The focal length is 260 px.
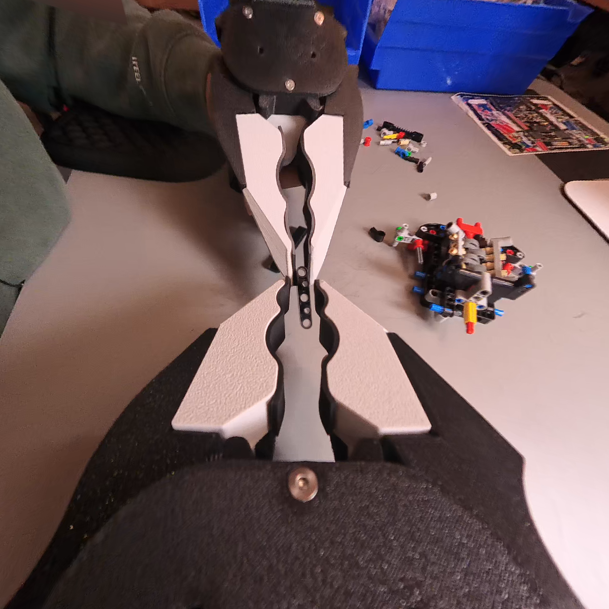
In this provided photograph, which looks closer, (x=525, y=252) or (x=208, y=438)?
(x=208, y=438)

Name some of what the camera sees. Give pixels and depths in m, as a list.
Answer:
- grey bush [430, 196]: 0.275 m
- instruction booklet [533, 121]: 0.396 m

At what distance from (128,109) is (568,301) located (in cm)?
45.9

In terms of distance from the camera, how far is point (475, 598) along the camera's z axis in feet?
0.123

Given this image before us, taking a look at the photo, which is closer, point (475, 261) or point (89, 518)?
point (89, 518)

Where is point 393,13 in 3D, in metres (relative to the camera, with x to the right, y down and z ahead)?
(0.114, -0.374, 0.328)

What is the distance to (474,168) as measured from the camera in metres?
0.319

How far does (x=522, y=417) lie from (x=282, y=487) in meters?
0.198

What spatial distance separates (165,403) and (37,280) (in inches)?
8.28

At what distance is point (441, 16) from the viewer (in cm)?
33.3

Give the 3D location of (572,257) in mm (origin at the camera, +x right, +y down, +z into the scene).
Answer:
(265, -47, 252)

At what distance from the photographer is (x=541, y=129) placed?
0.385m

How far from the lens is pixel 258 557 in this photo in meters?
0.041

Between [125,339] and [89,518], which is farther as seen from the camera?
[125,339]

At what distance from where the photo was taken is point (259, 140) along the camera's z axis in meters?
0.149

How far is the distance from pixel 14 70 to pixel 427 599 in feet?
1.368

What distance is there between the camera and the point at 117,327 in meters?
0.180

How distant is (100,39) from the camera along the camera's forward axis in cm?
22.7
